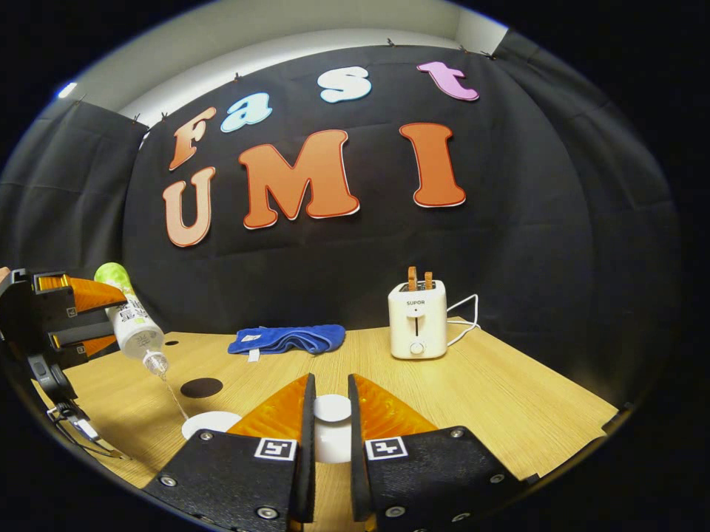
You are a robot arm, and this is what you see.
Tell me the distance from the viewpoint to the dark round coaster at (201, 386). In metres, please. Leave out the unit. -> 0.347
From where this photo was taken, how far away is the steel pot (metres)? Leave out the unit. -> no steel pot in this image
Farther one, the spot at pixel (375, 394) or the spot at pixel (132, 275)? -> spot at pixel (132, 275)
Which one's nearer, the spot at pixel (239, 220) or the blue cloth? -> blue cloth
Looking at this photo, what's the depth of the toaster (metres)? Leave out the unit. -> 0.426
